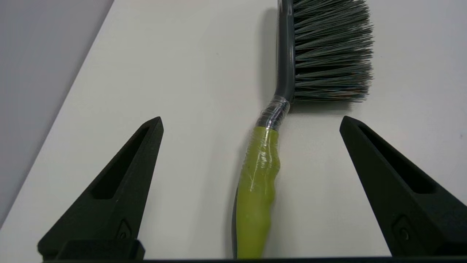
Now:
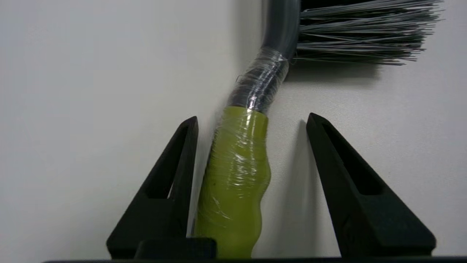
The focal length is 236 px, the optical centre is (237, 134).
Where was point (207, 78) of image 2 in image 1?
[239, 121]
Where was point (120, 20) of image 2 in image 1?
[190, 89]
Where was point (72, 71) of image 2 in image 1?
[162, 118]
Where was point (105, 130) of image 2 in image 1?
[180, 152]
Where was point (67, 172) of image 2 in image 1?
[158, 176]
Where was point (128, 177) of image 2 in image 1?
[193, 179]
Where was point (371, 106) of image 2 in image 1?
hidden
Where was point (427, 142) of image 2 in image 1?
hidden
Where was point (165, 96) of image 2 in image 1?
[215, 132]
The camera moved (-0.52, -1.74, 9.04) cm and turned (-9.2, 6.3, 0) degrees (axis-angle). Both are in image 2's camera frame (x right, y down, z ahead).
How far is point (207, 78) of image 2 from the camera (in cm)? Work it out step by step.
Same point in image 1: (239, 121)
Lens distortion: small
With the camera's turn undone = (239, 121) rotated by (9.2, -6.3, 0) degrees = (213, 82)
Shift in x = 213 − 207 = 6 px, too small to triangulate
Depth by eye ≈ 13.5 cm
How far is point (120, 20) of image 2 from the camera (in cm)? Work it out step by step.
Same point in image 1: (190, 89)
Lens distortion: small
With the camera's turn undone = (190, 89) rotated by (9.2, -6.3, 0) degrees = (159, 46)
Shift in x = 159 − 120 = 39 px
Pixels from centre = 159 − 237 = -78 px
Depth = (focal length × move right − pixels from centre × move ahead) / shift = (236 × (-0.52) − (-78) × 9.04) / 39 = (-122.72 − (-705.12)) / 39 = 582.4 / 39 = 14.9 cm
